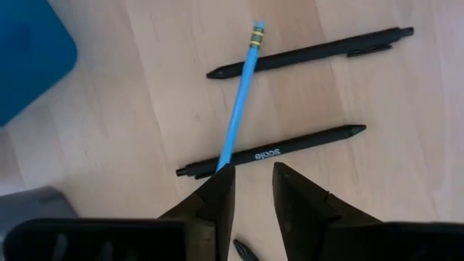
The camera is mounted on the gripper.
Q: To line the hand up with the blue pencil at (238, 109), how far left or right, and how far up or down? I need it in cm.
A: left by 0.7 cm / up by 1.0 cm
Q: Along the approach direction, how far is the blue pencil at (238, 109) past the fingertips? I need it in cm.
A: approximately 7.8 cm
